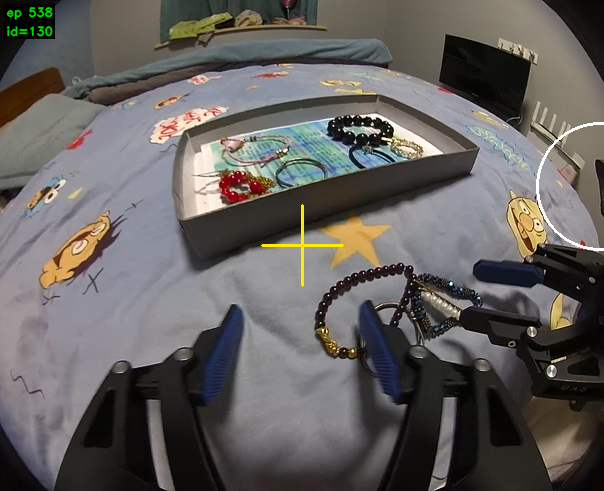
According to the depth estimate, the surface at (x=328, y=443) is 9.1 centimetres from the camera.
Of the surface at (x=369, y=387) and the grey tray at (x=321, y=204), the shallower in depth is the surface at (x=369, y=387).
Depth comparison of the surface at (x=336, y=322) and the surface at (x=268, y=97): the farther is the surface at (x=268, y=97).
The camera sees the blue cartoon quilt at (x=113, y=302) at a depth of 11.2 centimetres.
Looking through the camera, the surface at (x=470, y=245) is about 15.8 centimetres away.
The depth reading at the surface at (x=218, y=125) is 24.6 centimetres.
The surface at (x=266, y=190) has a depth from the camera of 18.4 centimetres.
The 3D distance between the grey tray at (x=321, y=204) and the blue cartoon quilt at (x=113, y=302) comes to 15.6 centimetres.
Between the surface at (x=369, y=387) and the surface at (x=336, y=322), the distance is 4.4 centimetres.
